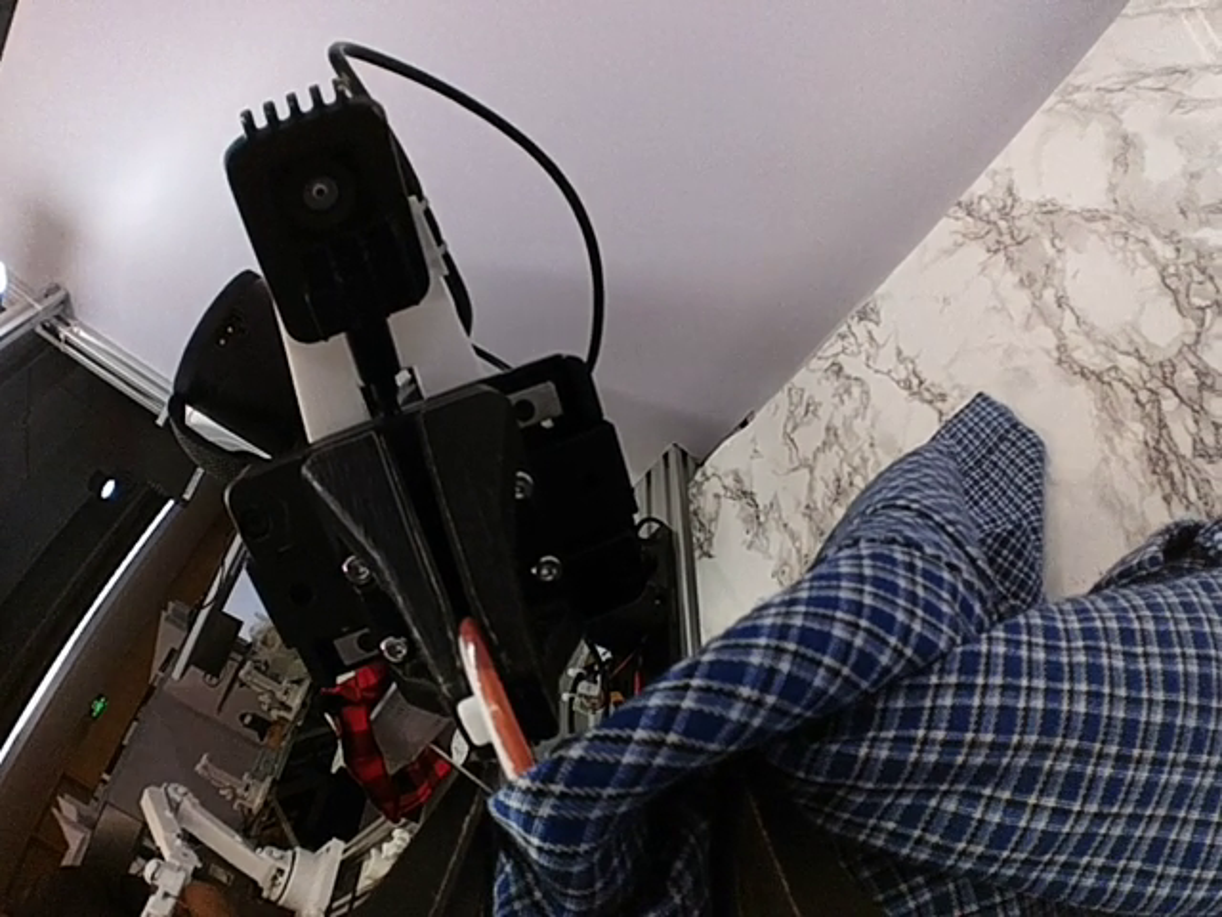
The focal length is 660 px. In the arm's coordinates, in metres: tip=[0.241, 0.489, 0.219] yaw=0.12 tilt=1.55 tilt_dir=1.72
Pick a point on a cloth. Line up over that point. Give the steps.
Cloth: pixel (1003, 749)
Spot straight below the gripper: (602, 787)
Offset right in the picture ≈ 0.045 m
Offset up in the picture ≈ -0.007 m (measured in the arm's xy plane; from this camera angle, the point appears above the landing spot)
Picture right, in the arm's axes = (cos(yaw), sin(yaw)) = (cos(0.12), sin(0.12)) = (0.993, 0.120)
Picture up, in the arm's axes = (-sin(yaw), cos(yaw)) = (-0.120, 0.993)
Move = offset right × picture right + offset up × picture up = 0.045 × (0.993, 0.120) + (-0.007) × (-0.120, 0.993) = (0.046, -0.002) m
New position = tip + move = (0.241, 0.489) + (0.046, -0.002) = (0.287, 0.487) m
Length of the move = √(0.046² + (-0.002)²) = 0.046 m
Already lined up (within 0.02 m)? 0.046 ≥ 0.02, so no
